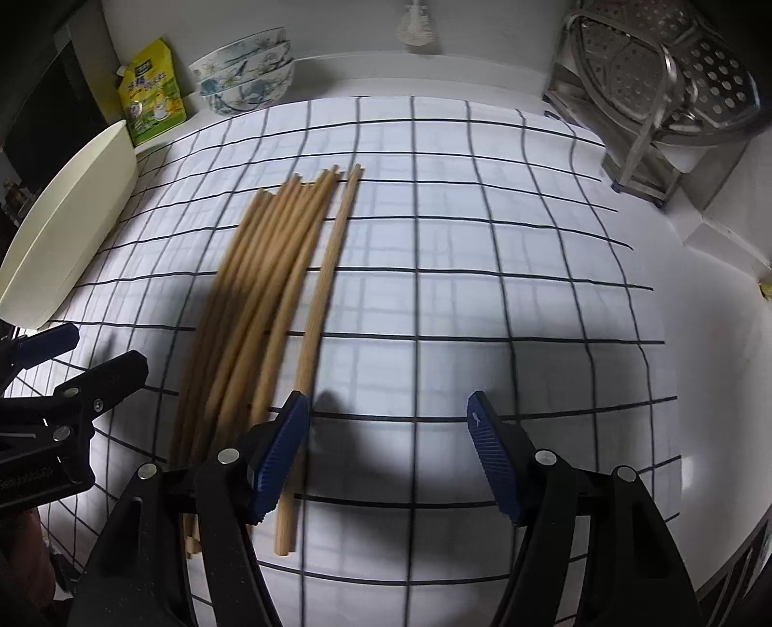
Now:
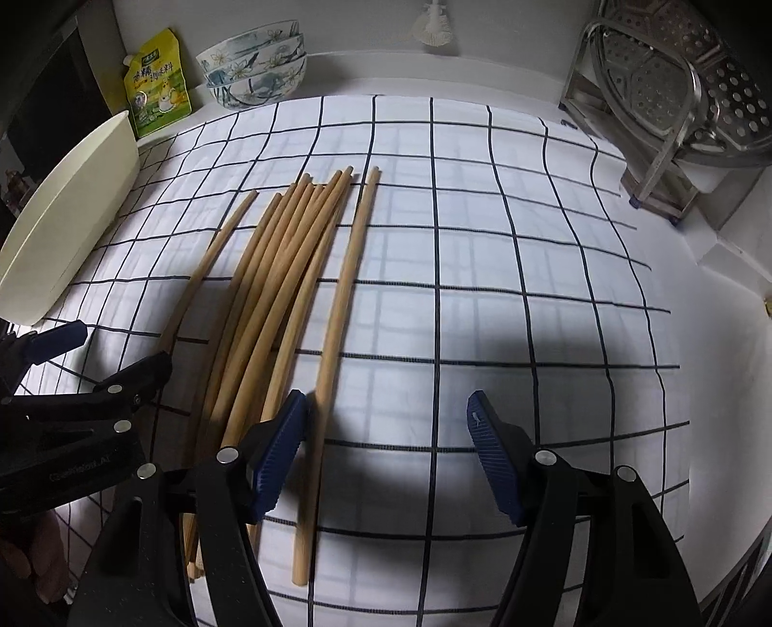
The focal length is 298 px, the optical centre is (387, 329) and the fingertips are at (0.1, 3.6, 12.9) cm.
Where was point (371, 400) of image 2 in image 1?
[356, 375]
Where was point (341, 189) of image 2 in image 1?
[327, 186]
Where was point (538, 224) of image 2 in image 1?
[516, 210]
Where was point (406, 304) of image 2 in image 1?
[388, 287]
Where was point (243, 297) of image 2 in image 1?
[238, 288]
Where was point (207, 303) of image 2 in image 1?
[206, 295]
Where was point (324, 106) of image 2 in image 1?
[312, 110]
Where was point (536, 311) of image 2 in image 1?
[513, 290]
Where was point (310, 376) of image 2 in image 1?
[298, 355]
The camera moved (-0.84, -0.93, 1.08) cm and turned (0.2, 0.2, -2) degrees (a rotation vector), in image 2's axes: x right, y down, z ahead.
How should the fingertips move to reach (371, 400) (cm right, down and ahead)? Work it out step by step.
In image 1: (356, 375)
Lens distortion: small
With the camera's turn undone = (356, 375) rotated by (-0.2, -0.2, 2) degrees = (353, 375)
Disparity in y = 375 - 400 = -25 px
Pixels from centre = 375 - 329 = 46 px
Depth = (focal length × move down - pixels from centre × move ahead) / disparity = (298 × (-0.93) - 46 × 1.08) / (-25) = (-277.14 - 49.68) / (-25) = -326.82 / (-25) = 13.1 cm
Right of the camera = (x - centre x) × depth / focal length = (371 - 387) × 13.1 / 298 = -0.7 cm
Down from the camera = (y - centre y) × depth / focal length = (400 - 329) × 13.1 / 298 = 3.1 cm
Offset = (right, down, depth) - fingertips = (-0.7, 3.1, 13.1) - (0.1, 3.6, 12.9) = (-0.8, -0.5, 0.2) cm
Would closing now pinch that exact spot? yes
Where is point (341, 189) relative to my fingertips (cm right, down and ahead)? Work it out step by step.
In image 1: (327, 186)
Lens distortion: too large to triangulate
Estimated depth ≈ 17.0 cm
Right of the camera ≈ -2.9 cm
Down from the camera ≈ -8.8 cm
Offset = (right, down, depth) - fingertips = (-2.9, -8.8, 17.0) - (0.1, 3.6, 12.9) = (-3.0, -12.4, 4.1) cm
Would closing now pinch that exact spot? no
